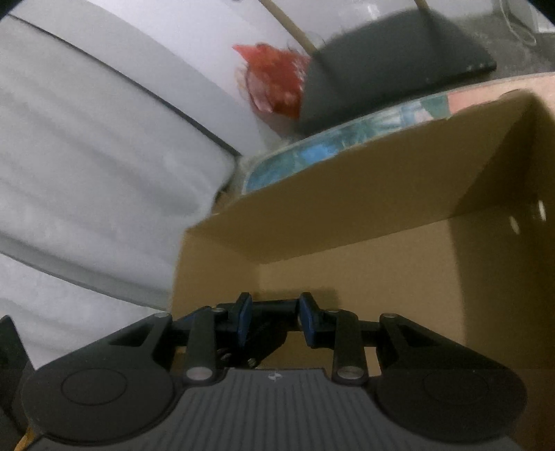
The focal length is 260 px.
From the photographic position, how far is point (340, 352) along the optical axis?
0.067 metres

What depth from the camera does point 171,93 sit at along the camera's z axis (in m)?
0.986

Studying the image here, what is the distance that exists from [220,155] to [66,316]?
39.54 inches

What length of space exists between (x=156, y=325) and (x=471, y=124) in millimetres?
206

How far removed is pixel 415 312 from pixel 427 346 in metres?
0.158

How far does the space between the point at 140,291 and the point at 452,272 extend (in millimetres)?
983

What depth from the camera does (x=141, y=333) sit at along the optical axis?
3.00 inches

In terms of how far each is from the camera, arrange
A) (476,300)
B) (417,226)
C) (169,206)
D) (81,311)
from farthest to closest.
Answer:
(169,206), (81,311), (417,226), (476,300)

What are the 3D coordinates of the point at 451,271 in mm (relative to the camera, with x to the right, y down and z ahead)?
(155, 30, 193)

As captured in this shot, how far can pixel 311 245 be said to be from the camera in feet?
0.920

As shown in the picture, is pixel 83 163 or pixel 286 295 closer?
pixel 286 295

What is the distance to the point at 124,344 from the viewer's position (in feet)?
0.225

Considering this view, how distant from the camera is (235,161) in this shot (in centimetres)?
130.0

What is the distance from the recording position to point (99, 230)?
0.739m

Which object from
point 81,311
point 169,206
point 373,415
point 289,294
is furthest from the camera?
point 169,206

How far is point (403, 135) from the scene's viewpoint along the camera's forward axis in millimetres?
148

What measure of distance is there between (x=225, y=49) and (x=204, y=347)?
1.121 meters

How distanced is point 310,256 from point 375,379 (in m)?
0.242

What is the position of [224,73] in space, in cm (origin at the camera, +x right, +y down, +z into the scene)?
(-21.3, -65.4, 87.0)

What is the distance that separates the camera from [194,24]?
710 millimetres

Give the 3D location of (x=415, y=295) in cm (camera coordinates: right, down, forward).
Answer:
(12.5, 5.2, 20.7)

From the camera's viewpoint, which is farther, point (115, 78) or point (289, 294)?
point (115, 78)
